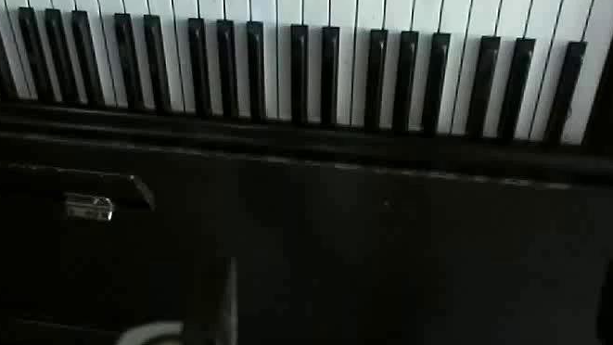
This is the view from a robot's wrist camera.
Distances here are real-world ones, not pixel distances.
Input: How much is the distance from the spot at pixel x=468, y=287 to the spot at pixel x=91, y=132?
Output: The direct distance between the spot at pixel x=468, y=287 and the spot at pixel x=91, y=132 works out to 38.6 cm.
Input: How far back from the lens is the spot at pixel x=227, y=61?
Output: The range from the camera to the spot at pixel x=227, y=61 is 63.4 cm.
Input: What distance is the spot at pixel x=522, y=283 from the camera at?
Output: The spot at pixel x=522, y=283 lies at roughly 59.0 cm from the camera.
Input: How far does the camera sit from the spot at pixel x=468, y=287?
Output: The spot at pixel x=468, y=287 has a depth from the camera of 59.4 cm.
Input: Distance of the spot at pixel x=70, y=112 from the lens?
Output: From where the picture was taken, the spot at pixel x=70, y=112 is about 67.6 cm away.
Input: Find the depth of the spot at pixel x=91, y=132.
Output: From where the picture was taken, the spot at pixel x=91, y=132 is about 66.5 cm away.
